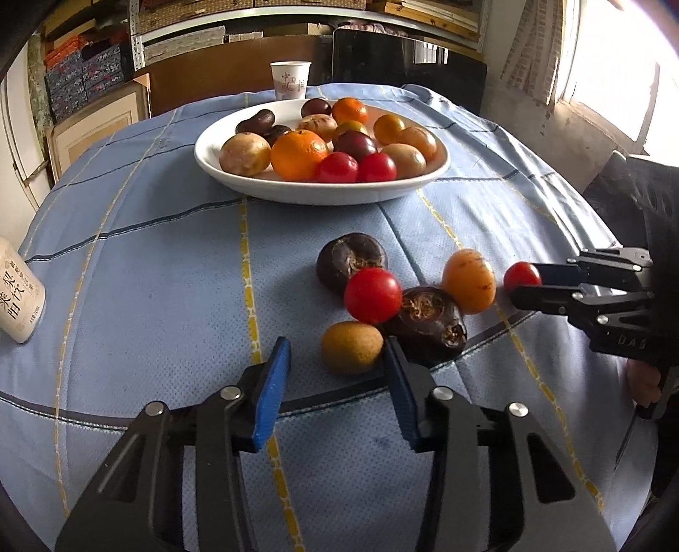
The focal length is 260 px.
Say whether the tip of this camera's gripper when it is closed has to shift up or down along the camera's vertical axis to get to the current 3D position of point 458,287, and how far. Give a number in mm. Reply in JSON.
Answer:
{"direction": "up", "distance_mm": 31}

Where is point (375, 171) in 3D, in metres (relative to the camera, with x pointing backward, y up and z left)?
(-0.183, 0.081, -0.030)

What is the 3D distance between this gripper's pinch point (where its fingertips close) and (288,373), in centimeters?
2.7

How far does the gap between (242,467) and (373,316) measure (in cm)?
9.5

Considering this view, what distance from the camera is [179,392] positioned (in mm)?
109

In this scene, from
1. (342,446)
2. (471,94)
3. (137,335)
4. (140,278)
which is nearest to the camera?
(342,446)

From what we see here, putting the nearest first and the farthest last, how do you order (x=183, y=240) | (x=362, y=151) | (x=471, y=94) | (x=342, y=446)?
1. (x=342, y=446)
2. (x=183, y=240)
3. (x=362, y=151)
4. (x=471, y=94)

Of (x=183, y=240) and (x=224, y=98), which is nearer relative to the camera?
(x=183, y=240)

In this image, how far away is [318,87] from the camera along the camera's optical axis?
0.46 meters

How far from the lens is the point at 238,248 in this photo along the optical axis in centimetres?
17.1

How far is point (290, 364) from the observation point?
0.12 meters

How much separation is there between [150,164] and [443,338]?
0.37 m

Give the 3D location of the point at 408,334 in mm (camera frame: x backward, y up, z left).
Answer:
(-122, -26, -35)

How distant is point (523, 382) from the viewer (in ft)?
0.40

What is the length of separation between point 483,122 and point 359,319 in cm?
56.3

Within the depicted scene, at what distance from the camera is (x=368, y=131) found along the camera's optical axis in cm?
30.2

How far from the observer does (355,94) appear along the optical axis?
46.7 cm

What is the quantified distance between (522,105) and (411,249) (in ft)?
5.33

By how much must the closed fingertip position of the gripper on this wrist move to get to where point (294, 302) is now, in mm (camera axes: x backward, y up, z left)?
(-18, 22, 23)

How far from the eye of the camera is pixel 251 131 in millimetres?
205

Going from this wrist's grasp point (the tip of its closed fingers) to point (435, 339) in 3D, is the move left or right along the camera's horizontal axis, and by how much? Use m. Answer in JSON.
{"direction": "right", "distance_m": 0.048}

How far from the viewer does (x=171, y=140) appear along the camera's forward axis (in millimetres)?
298

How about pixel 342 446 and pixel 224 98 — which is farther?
pixel 224 98

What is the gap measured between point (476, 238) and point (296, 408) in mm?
190

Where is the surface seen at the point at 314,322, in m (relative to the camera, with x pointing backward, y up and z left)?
(-0.142, -0.023, 0.012)

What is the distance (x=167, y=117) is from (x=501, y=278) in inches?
24.24
